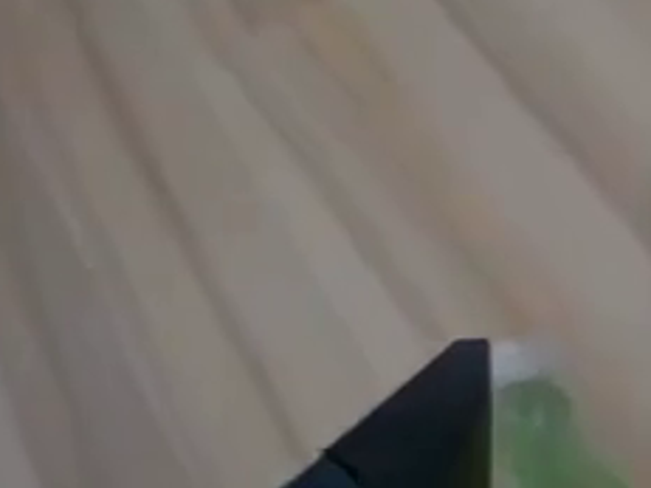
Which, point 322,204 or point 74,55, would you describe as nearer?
point 322,204

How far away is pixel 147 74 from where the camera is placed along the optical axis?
0.26m

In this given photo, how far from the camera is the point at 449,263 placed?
218 millimetres

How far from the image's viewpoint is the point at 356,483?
0.233 ft

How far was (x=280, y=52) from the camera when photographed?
25.5 centimetres

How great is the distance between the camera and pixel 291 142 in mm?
241

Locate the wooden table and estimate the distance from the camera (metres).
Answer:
(240, 241), 0.231 metres

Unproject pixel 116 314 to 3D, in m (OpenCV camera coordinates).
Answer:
(-0.047, 0.016, 0.228)

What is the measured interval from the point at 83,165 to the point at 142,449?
0.08 metres

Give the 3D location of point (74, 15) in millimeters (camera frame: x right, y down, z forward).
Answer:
(-69, -64, 273)

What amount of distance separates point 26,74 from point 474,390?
21.0cm

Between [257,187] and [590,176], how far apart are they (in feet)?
0.27

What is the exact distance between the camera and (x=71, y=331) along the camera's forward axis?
0.23m

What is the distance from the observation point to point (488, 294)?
0.698 feet

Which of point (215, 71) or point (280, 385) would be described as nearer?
point (280, 385)

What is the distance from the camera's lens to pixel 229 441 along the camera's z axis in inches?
8.25

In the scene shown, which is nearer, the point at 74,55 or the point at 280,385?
the point at 280,385

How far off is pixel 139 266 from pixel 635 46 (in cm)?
13.9
